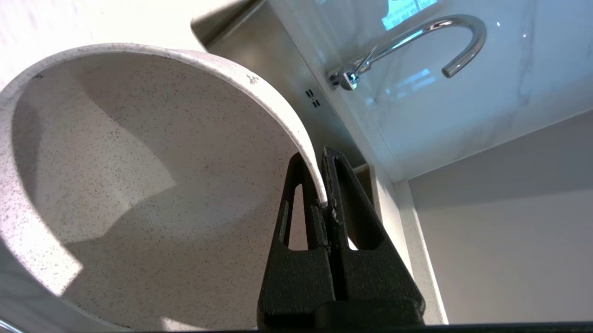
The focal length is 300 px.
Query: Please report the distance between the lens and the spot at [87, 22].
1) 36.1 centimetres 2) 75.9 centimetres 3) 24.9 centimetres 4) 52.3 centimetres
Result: 3
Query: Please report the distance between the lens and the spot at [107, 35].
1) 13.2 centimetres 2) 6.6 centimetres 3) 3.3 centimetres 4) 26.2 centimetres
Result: 4
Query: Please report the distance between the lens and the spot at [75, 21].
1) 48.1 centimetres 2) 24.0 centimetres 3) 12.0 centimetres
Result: 2
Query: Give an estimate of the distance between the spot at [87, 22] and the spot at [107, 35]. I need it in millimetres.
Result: 16 millimetres
